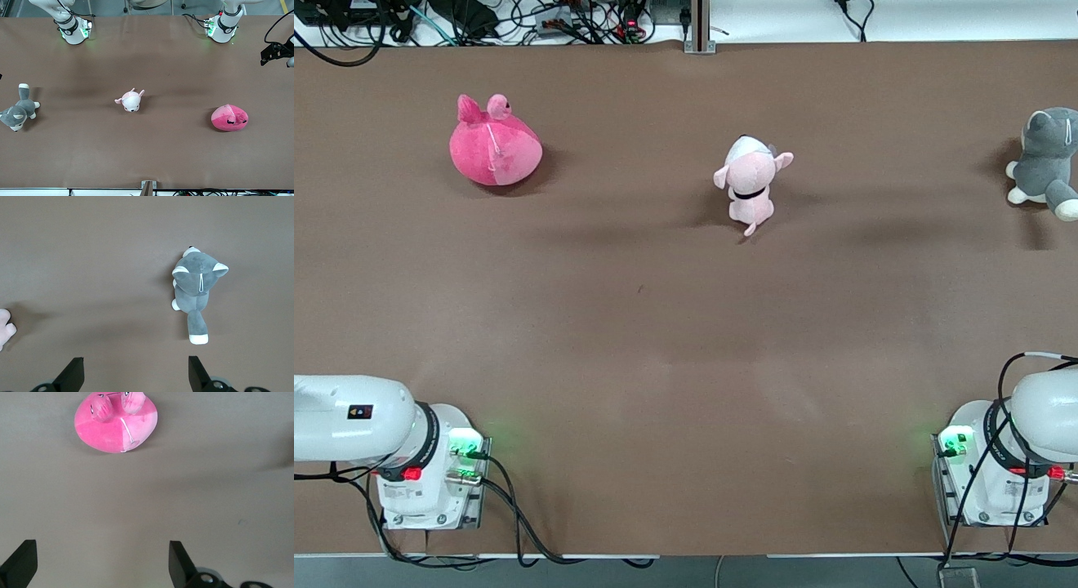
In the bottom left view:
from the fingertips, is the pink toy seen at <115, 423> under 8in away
Nope
